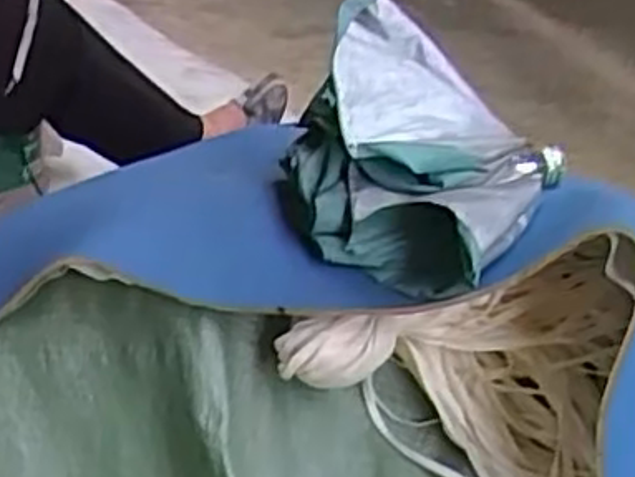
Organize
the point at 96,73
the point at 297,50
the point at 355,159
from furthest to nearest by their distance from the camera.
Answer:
the point at 297,50 → the point at 96,73 → the point at 355,159

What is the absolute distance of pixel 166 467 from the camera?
87.9cm

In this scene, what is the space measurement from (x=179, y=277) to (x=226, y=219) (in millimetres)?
81

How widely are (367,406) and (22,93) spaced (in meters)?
0.67

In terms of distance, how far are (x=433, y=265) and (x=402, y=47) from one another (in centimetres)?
20.9

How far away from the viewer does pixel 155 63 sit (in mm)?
2055

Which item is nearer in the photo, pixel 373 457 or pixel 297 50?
pixel 373 457

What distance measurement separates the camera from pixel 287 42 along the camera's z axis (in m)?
2.26

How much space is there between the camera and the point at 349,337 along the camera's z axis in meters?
0.84

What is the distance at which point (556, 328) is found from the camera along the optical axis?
874mm

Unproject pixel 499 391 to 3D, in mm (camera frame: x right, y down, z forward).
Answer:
(163, 137, 914)

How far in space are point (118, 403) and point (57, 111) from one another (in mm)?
579

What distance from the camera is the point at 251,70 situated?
7.225 feet

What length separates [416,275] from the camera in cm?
82.7

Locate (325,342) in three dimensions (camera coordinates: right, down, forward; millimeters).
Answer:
(7, 85, 845)

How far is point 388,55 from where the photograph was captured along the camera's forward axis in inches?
34.97

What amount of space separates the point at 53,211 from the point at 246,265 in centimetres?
28.7

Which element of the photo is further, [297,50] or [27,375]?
[297,50]

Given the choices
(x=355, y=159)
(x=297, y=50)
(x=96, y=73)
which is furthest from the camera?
(x=297, y=50)

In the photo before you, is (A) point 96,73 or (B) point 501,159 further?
(A) point 96,73

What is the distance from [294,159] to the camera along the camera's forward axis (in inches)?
35.30

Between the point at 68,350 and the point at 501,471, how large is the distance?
401mm

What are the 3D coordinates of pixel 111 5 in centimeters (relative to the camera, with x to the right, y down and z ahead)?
(-45.8, -51.8, 231.9)
